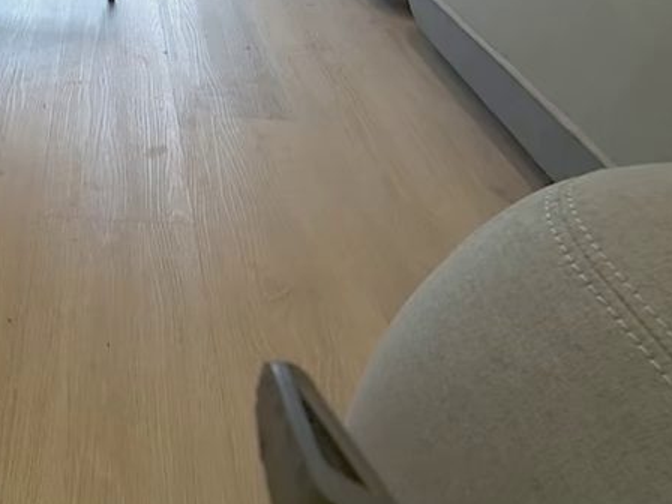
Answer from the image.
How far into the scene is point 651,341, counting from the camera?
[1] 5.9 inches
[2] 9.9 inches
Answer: [2]
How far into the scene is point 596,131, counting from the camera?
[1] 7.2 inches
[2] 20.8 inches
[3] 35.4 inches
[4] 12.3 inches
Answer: [3]
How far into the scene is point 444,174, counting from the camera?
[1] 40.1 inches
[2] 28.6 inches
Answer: [1]
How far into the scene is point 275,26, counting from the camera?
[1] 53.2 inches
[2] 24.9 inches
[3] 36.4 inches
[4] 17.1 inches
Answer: [1]
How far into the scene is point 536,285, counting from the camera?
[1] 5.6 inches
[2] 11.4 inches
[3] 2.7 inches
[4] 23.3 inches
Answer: [2]
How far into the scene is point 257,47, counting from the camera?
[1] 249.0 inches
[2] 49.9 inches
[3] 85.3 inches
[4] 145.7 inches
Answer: [2]
